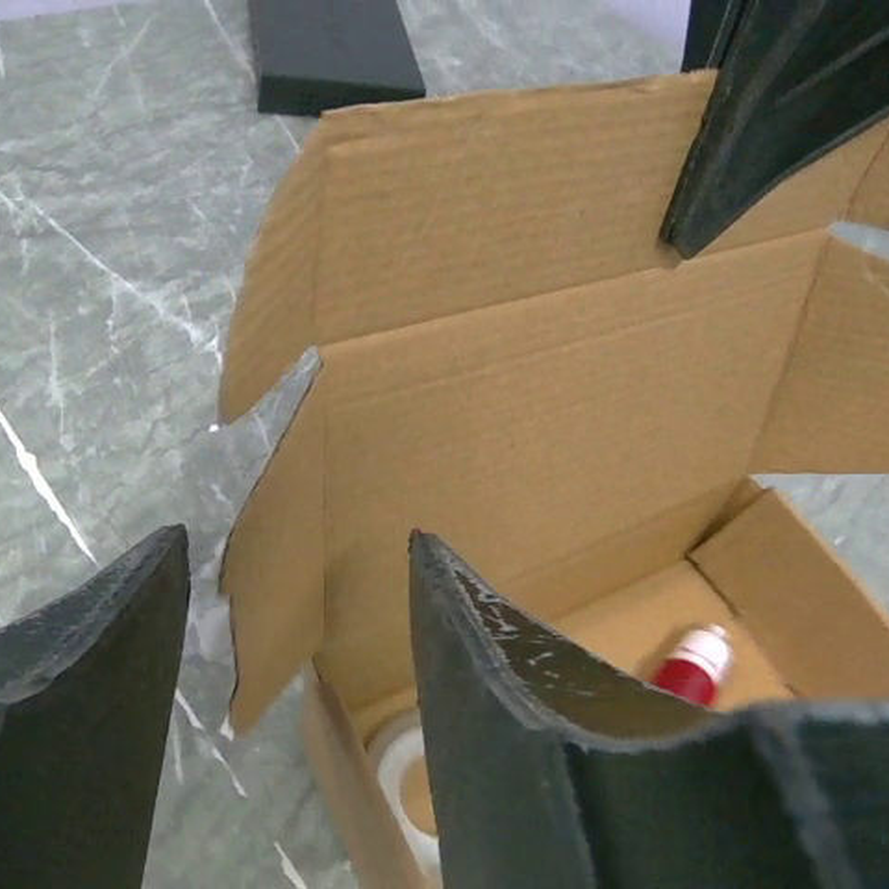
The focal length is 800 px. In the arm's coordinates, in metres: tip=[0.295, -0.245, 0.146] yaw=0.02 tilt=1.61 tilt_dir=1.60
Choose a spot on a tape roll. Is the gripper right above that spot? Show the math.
Tape roll: at (395, 749)
Going straight down, the gripper lands at: (264, 682)
Offset right in the image ≈ 0.045 m
Offset up in the image ≈ 0.008 m (as if seen from straight overhead; perspective puts the point's pixel below the landing spot)
Image right, in the arm's axes = (cos(yaw), sin(yaw)) = (cos(0.02), sin(0.02)) = (1.000, 0.020)
Image up, in the arm's axes = (-sin(yaw), cos(yaw)) = (-0.020, 1.000)
Move = offset right × image right + offset up × image up = 0.045 × (1.000, 0.020) + 0.008 × (-0.020, 1.000) = (0.045, 0.009) m
New position = tip + move = (0.295, -0.245) + (0.045, 0.009) = (0.340, -0.236) m
Distance to move = √(0.045² + 0.009²) = 0.046 m
Lined up (within 0.02 m)? 0.046 ≥ 0.02, so no
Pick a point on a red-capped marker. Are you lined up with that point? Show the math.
Red-capped marker: at (689, 675)
Going straight down, the gripper lands at: (264, 682)
Offset right in the image ≈ 0.147 m
Offset up in the image ≈ 0.037 m
Image right, in the arm's axes = (cos(yaw), sin(yaw)) = (cos(0.02), sin(0.02)) = (1.000, 0.020)
Image up, in the arm's axes = (-sin(yaw), cos(yaw)) = (-0.020, 1.000)
Move = offset right × image right + offset up × image up = 0.147 × (1.000, 0.020) + 0.037 × (-0.020, 1.000) = (0.146, 0.040) m
New position = tip + move = (0.295, -0.245) + (0.146, 0.040) = (0.441, -0.205) m
Distance to move = √(0.146² + 0.040²) = 0.151 m
Lined up (within 0.02 m)? 0.151 ≥ 0.02, so no
